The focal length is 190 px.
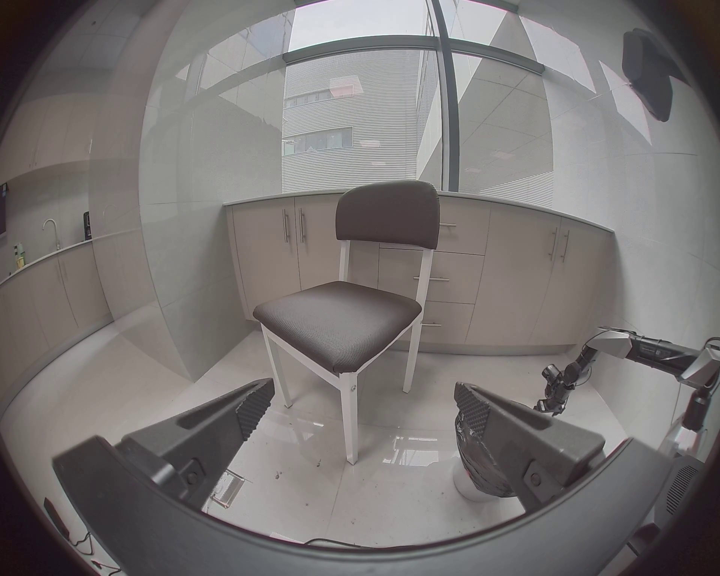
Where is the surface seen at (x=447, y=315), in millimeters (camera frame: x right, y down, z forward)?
(404, 129, 845)

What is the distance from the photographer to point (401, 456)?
49.4cm

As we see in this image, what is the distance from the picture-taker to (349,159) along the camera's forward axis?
1.21 meters

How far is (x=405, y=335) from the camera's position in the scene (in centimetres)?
92.9

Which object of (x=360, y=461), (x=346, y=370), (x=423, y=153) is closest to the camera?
(x=346, y=370)

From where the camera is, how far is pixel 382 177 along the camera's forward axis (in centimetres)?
121.5

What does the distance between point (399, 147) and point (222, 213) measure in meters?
1.17

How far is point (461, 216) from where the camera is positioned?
68.3 centimetres

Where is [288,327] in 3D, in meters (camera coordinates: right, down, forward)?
(-0.161, 0.089, 0.420)

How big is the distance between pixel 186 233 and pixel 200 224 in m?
0.09

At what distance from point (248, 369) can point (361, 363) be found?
0.79 metres

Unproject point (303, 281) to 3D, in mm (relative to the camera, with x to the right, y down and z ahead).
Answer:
(-278, -30, 925)

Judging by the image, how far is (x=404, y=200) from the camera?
1.793 ft

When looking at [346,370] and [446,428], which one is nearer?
[346,370]

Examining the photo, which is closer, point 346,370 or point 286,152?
point 346,370

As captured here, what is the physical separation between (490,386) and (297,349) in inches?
34.87

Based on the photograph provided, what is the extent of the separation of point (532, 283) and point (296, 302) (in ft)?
3.25

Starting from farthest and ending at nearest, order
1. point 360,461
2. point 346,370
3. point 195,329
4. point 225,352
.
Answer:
point 225,352, point 195,329, point 360,461, point 346,370

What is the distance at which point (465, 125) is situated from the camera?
2.792 feet

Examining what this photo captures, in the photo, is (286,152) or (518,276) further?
(286,152)

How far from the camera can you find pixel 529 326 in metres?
0.78

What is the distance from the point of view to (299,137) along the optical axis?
1193mm

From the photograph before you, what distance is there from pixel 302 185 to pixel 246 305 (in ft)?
3.13
